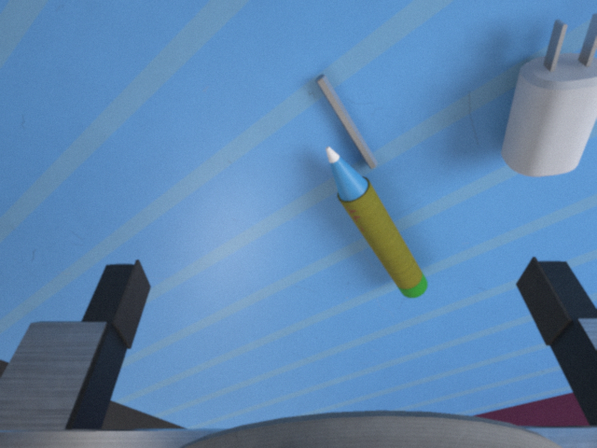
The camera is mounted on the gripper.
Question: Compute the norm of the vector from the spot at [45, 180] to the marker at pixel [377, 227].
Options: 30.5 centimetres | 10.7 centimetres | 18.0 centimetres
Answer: 18.0 centimetres

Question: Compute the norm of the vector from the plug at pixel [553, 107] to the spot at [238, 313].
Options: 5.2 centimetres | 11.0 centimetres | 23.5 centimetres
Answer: 23.5 centimetres

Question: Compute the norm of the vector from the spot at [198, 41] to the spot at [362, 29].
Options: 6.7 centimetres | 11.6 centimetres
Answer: 6.7 centimetres

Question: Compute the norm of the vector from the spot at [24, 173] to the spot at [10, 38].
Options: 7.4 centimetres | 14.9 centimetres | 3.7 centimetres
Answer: 7.4 centimetres

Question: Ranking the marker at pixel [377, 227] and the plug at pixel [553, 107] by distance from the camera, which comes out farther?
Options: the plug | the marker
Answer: the marker

